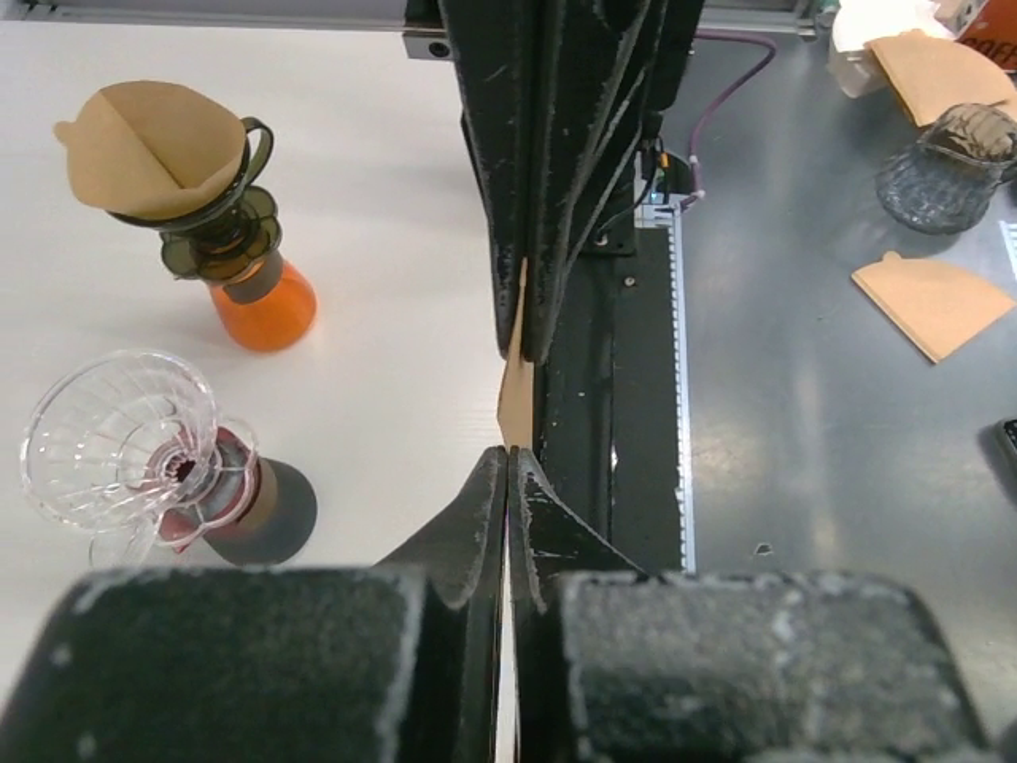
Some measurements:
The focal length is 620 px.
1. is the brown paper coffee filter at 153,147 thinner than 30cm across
Yes
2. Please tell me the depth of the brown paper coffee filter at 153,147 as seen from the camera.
43.4cm
